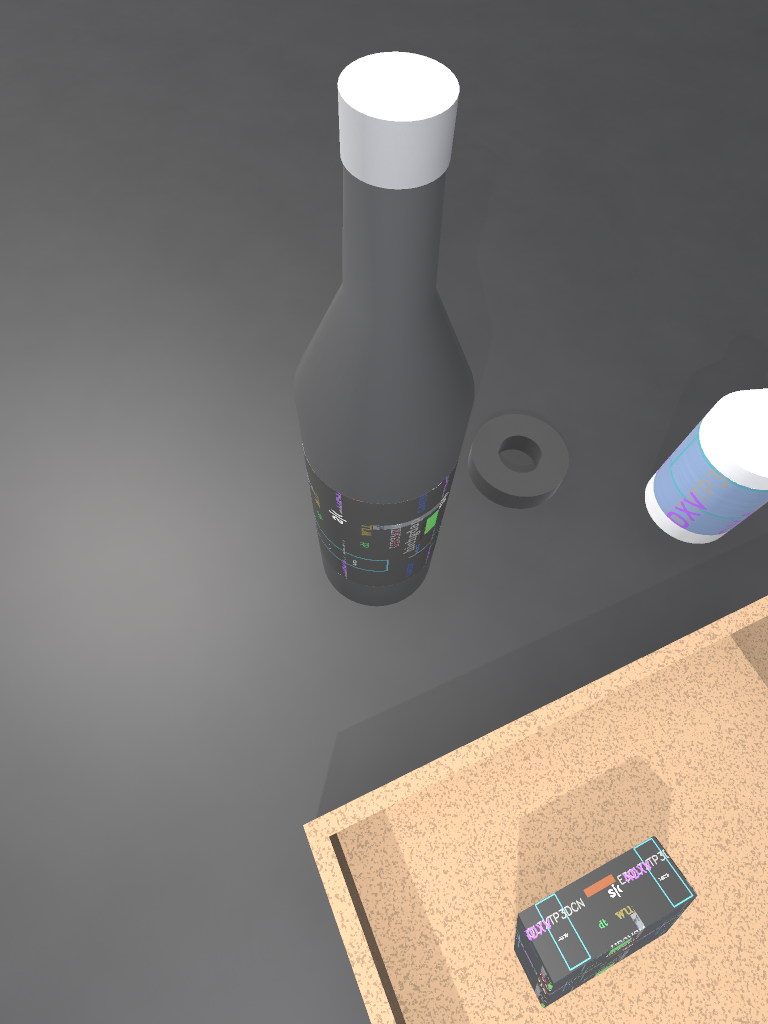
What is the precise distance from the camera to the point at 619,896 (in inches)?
10.46

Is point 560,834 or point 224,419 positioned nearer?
point 560,834

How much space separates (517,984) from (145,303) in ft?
1.797

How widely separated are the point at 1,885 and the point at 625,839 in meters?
0.346

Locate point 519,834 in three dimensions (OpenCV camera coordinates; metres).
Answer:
(0.077, 0.184, 0.337)

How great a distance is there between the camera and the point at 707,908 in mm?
324

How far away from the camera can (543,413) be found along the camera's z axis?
47.3cm

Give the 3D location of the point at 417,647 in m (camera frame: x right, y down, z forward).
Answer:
(0.022, 0.088, 0.386)

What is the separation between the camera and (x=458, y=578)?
1.339 ft

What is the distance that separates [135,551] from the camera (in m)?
0.410

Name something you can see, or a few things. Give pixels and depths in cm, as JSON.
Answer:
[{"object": "bottle", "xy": [386, 339], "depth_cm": 19.9}]

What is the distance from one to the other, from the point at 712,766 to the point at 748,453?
188 millimetres

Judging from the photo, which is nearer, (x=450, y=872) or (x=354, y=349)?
(x=354, y=349)

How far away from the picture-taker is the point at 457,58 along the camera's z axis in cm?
70.0

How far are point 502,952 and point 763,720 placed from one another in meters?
0.210

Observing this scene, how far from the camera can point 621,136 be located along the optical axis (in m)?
0.641

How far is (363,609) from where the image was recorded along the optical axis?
396mm

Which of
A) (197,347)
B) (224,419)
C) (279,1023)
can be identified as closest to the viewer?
(279,1023)
